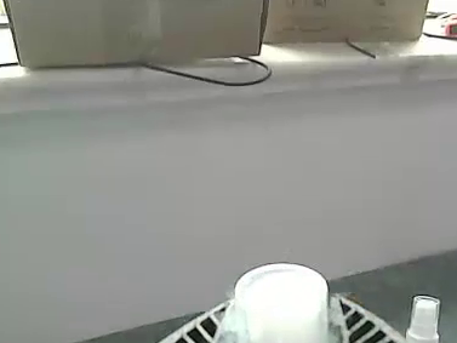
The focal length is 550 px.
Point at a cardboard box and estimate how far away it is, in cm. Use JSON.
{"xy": [119, 18], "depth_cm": 38.1}
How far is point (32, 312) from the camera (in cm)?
50.8
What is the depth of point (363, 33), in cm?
54.4
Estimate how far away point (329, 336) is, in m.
0.12
